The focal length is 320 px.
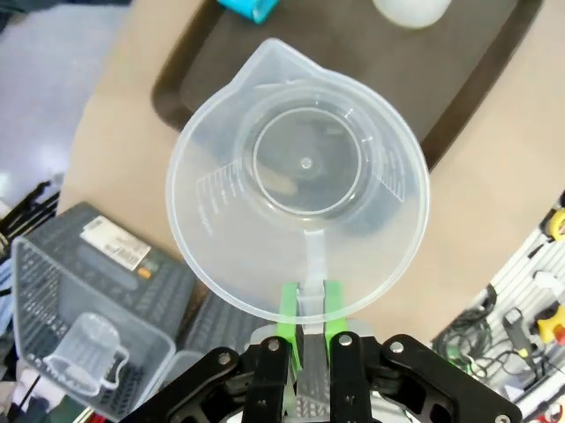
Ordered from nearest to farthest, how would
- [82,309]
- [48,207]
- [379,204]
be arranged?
1. [379,204]
2. [82,309]
3. [48,207]

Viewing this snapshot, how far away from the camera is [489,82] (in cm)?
26.4

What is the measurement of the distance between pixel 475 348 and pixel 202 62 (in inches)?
29.86

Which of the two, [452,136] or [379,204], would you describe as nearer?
[379,204]

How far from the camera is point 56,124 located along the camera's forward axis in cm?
122.3

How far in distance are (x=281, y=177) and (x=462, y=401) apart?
0.516ft

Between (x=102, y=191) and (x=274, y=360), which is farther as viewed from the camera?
(x=102, y=191)

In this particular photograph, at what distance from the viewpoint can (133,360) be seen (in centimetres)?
50.4

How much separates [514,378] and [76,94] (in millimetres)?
1978

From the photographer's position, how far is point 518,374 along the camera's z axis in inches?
26.26

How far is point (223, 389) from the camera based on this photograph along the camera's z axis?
0.095 metres

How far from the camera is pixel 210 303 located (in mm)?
391

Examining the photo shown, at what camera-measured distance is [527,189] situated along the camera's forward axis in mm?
340

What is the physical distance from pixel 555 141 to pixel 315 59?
0.334m

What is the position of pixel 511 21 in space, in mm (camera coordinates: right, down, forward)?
(255, -220, 245)

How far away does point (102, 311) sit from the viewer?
1.498 ft

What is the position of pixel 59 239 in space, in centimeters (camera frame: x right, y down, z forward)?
(-25.5, 2.6, 30.0)

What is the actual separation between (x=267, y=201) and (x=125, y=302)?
0.682 feet

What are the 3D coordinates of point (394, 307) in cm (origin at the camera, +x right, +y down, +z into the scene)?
(15.6, 13.1, 42.8)

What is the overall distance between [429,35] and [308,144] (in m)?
0.216

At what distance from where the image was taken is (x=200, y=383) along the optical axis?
90mm

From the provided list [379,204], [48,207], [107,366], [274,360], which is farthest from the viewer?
[48,207]

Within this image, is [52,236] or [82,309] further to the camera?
[82,309]
